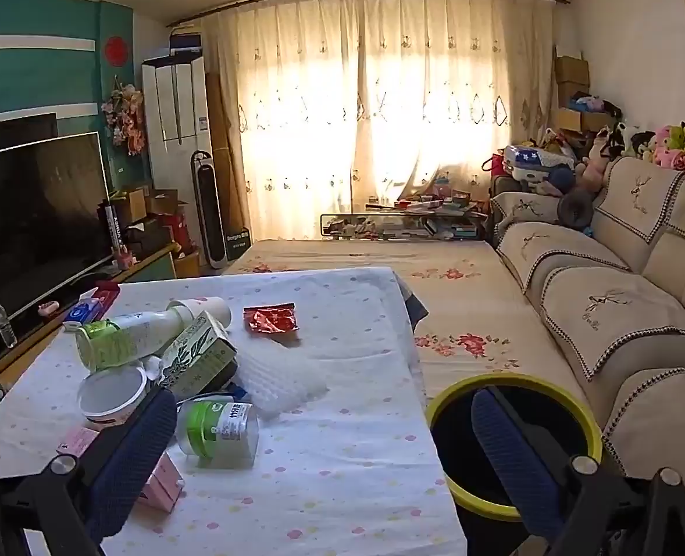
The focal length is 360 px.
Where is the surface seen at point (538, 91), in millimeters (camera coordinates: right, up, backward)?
(1685, 1591, -2403)

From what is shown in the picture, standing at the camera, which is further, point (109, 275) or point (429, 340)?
point (109, 275)

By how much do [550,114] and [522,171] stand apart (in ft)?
2.945

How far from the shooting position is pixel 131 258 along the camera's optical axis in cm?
197.8

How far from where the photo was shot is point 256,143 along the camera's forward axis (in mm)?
2980

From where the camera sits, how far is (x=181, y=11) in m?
2.409

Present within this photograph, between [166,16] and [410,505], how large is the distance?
385.6 centimetres

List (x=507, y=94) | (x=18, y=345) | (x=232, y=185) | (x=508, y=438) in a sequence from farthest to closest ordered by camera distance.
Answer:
(x=232, y=185)
(x=507, y=94)
(x=18, y=345)
(x=508, y=438)

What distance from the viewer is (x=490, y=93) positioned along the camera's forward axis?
253.2 cm

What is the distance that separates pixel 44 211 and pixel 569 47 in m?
4.090

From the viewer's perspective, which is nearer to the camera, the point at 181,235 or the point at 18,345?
the point at 18,345

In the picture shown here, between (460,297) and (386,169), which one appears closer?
(460,297)

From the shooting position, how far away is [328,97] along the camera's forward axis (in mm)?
2774

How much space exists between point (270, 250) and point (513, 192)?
1.862 meters

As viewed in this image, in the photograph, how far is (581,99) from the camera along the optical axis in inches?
77.38

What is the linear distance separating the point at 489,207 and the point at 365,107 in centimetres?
130.7

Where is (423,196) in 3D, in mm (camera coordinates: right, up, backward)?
(685, 690, -2905)

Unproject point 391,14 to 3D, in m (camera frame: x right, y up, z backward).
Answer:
(0.441, 2.203, -2.375)

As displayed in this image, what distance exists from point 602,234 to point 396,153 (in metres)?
1.785

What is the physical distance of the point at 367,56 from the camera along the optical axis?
2578 millimetres

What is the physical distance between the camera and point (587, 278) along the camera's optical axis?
1.200m

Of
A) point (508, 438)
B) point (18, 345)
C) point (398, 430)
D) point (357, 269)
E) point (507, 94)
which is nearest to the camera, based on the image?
point (508, 438)

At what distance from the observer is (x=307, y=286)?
63.6cm
